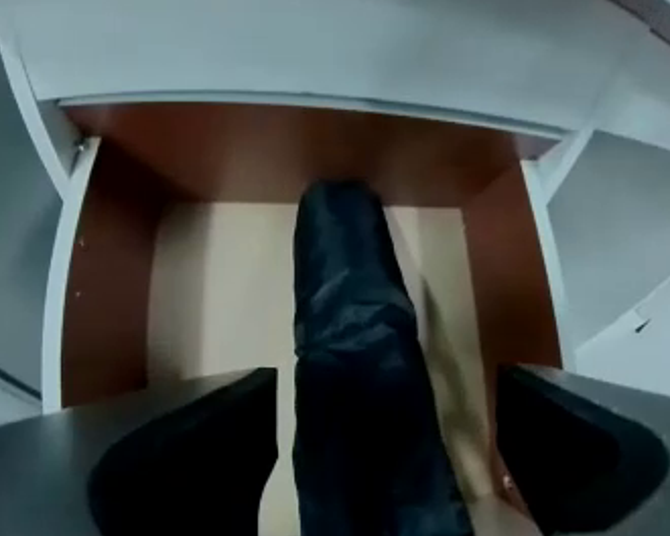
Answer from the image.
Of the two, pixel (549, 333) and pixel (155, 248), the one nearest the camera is pixel (549, 333).
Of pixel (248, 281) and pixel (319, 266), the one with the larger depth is pixel (248, 281).
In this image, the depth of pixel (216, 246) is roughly 258 mm.
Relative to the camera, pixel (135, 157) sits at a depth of 181 mm.
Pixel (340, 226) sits 186 mm from the camera.
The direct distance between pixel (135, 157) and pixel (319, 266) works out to 142 mm.
